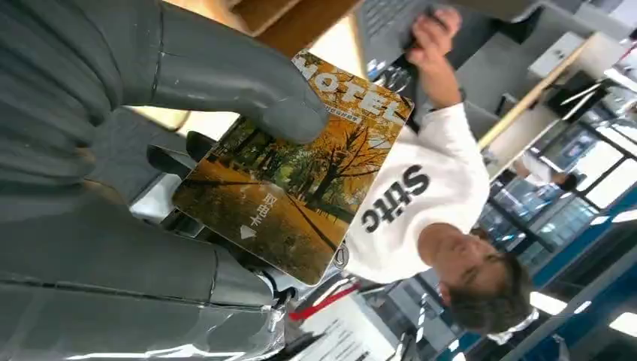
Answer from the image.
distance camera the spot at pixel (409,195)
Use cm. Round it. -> 88 cm.
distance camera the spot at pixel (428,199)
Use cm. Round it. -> 88 cm.
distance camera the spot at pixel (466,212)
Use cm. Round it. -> 86 cm.
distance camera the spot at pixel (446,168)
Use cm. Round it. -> 88 cm.
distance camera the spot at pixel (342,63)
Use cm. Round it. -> 55 cm.
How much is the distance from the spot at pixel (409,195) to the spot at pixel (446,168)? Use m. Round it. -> 0.12 m.
